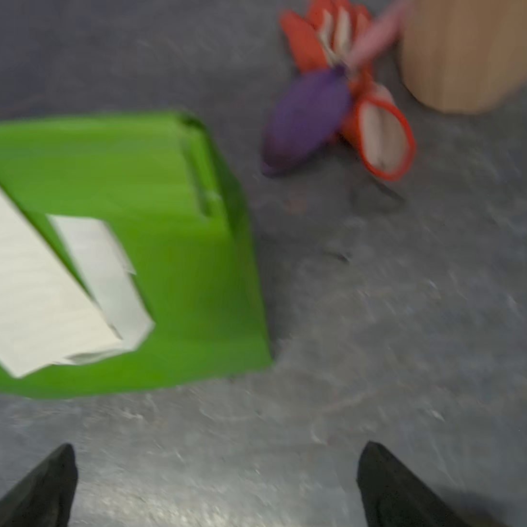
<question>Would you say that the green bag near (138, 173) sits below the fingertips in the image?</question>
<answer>No.</answer>
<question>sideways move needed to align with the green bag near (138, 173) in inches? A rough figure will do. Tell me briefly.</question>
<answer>1 inch to the left.</answer>
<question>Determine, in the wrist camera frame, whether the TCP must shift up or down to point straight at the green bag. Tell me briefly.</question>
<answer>In the picture, up.</answer>
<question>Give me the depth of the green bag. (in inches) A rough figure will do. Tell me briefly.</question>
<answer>4 inches.</answer>
